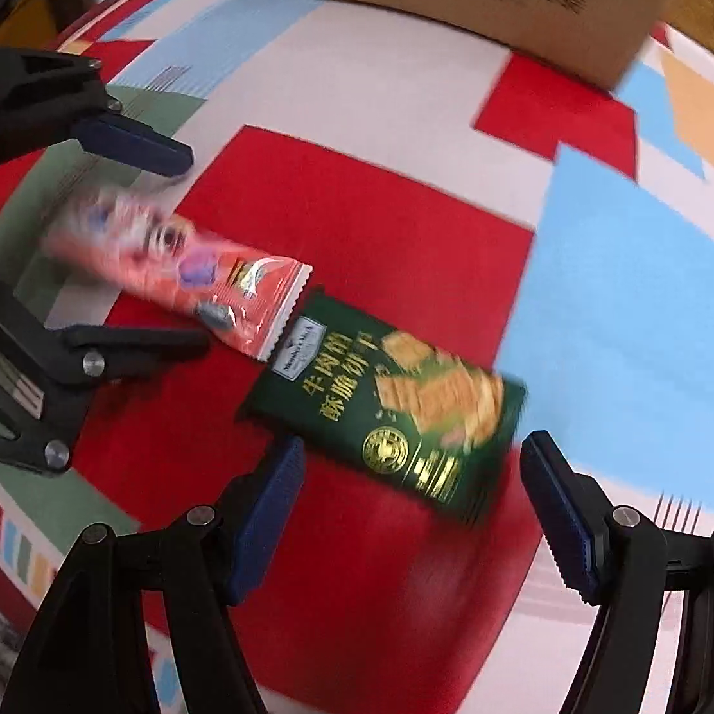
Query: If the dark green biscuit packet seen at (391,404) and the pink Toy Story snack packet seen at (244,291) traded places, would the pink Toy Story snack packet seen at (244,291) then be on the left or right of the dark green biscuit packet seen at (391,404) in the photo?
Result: right
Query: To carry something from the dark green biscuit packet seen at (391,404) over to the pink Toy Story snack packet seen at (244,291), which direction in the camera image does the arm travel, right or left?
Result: left
